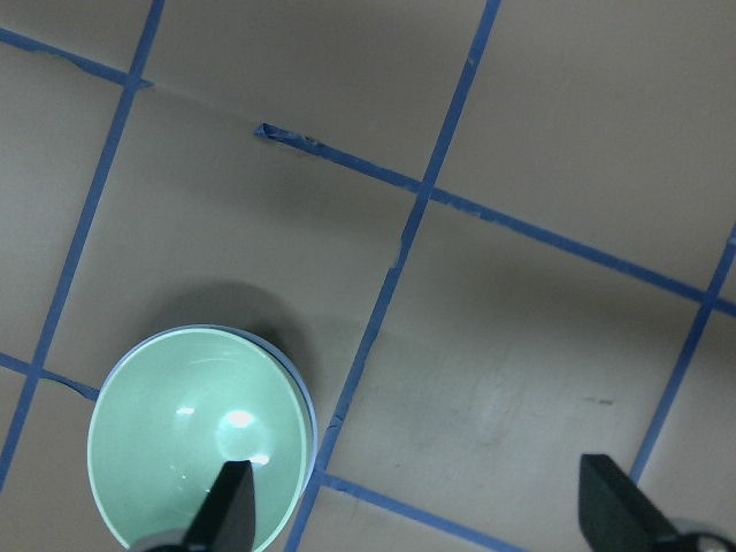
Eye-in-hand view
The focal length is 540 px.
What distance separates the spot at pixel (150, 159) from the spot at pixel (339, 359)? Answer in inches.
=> 8.5 in
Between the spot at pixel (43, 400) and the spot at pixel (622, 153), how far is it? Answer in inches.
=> 20.0 in
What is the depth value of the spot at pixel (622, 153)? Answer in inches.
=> 16.5 in
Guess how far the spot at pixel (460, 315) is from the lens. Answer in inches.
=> 17.1 in
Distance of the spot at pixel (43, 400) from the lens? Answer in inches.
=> 17.4 in
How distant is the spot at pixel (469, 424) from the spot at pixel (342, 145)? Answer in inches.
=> 9.8 in
